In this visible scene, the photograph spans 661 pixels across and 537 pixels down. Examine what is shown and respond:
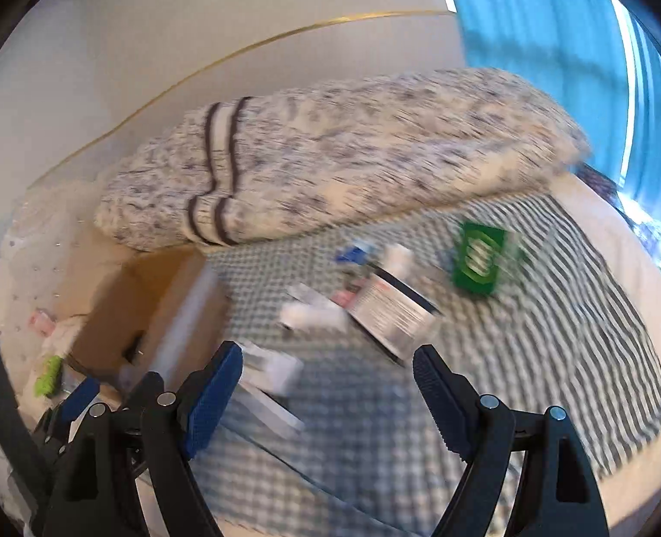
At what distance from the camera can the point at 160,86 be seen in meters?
0.995

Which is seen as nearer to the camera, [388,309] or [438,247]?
[388,309]

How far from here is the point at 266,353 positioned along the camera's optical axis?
0.367m

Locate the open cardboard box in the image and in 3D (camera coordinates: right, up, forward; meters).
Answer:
(126, 304), at (-0.413, -0.070, 0.419)

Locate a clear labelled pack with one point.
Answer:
[393,312]

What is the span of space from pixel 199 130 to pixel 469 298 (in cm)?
92.7

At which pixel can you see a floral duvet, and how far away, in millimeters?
(350,161), 594 millimeters

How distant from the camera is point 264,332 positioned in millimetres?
412

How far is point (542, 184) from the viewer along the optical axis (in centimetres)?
45.0

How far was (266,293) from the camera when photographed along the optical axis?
482mm

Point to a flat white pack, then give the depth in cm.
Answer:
[267,365], 34.0 cm

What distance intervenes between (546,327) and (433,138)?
20.19 inches

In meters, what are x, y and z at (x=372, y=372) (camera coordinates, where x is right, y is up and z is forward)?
(0.053, -0.130, 0.313)

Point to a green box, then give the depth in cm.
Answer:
(479,256), 30.3 cm

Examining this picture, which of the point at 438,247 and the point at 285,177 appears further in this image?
the point at 285,177

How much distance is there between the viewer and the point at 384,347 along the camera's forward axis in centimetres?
33.6

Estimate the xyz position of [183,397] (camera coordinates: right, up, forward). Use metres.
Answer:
(-0.048, -0.042, 0.070)

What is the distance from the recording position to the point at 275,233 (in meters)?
0.585

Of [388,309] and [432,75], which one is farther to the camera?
[432,75]

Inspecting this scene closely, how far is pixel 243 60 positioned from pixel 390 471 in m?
1.509

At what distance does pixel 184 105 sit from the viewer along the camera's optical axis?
109.0 cm

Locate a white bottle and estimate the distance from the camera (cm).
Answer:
(310, 317), 38.1 cm

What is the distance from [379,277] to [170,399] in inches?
12.41
